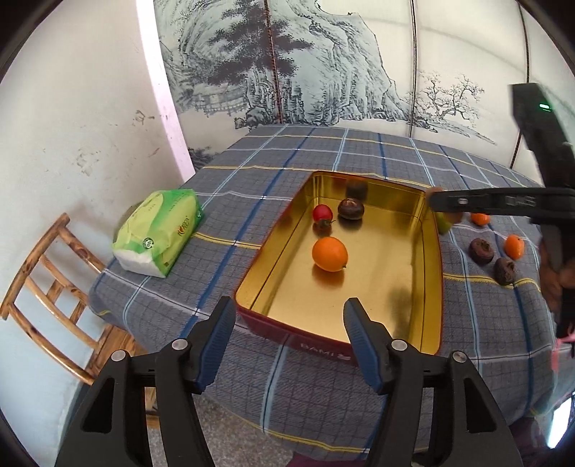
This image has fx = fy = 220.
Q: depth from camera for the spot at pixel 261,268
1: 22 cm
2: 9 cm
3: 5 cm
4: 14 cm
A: 1
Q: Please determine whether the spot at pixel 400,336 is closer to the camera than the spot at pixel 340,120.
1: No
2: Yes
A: 2
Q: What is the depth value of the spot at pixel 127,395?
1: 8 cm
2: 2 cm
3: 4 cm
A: 3
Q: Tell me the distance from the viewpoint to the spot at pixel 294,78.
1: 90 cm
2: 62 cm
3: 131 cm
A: 2
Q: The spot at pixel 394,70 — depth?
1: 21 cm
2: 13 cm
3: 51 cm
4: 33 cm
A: 3
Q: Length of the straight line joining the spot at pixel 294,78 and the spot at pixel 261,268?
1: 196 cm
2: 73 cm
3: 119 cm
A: 2
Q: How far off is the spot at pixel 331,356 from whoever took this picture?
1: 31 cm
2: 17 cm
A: 2
